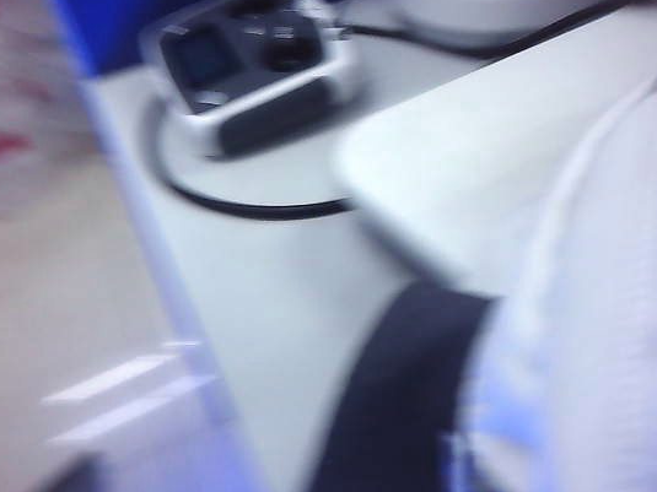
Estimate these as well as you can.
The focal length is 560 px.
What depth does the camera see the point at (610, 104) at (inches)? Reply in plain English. That's 13.2 in.
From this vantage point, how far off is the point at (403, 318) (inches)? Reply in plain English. I'd say 8.6 in.
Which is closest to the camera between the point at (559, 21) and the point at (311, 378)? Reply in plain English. Looks like the point at (311, 378).
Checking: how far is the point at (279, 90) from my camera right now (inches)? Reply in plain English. About 16.5 in.
